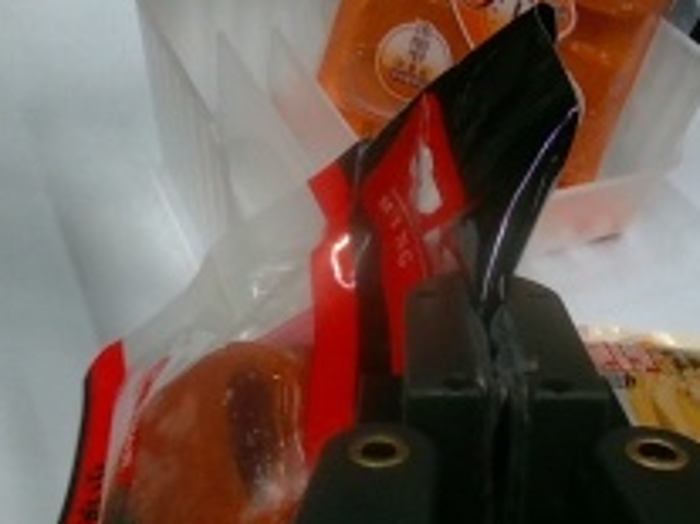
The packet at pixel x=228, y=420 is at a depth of twelve centimetres.
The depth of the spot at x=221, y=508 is eleven centimetres.
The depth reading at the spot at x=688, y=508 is six centimetres.
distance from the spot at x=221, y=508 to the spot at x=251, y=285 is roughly six centimetres
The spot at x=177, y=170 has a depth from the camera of thirty-three centimetres.
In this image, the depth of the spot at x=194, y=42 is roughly thirty-four centimetres.
